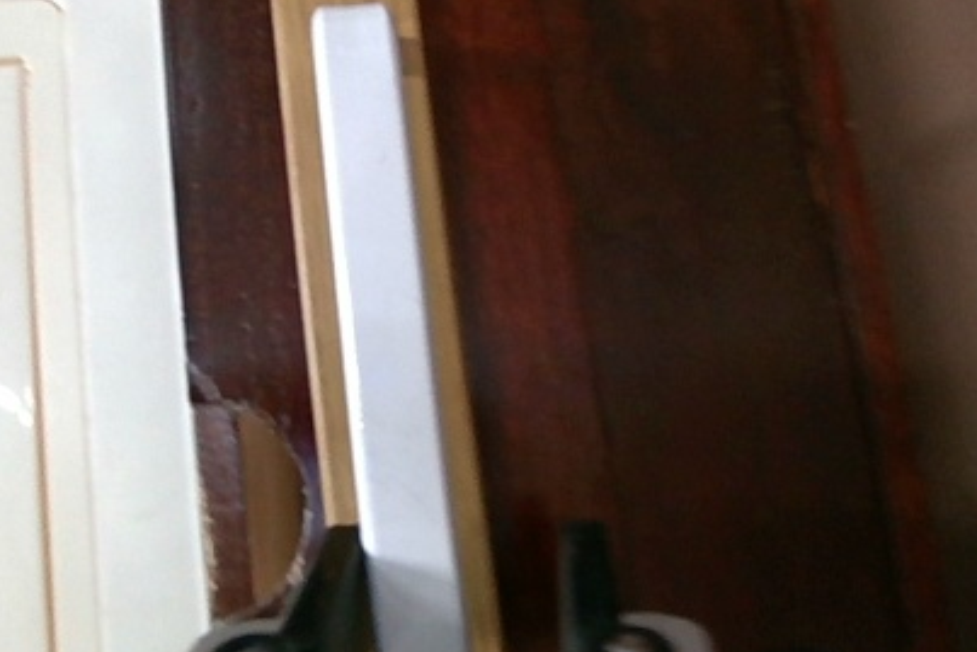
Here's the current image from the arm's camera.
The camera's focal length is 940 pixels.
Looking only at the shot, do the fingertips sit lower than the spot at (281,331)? Yes
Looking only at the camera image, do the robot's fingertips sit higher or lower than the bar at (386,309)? Lower
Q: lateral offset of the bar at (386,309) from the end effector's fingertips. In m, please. Left 0.009 m
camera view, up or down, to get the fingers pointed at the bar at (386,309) Up
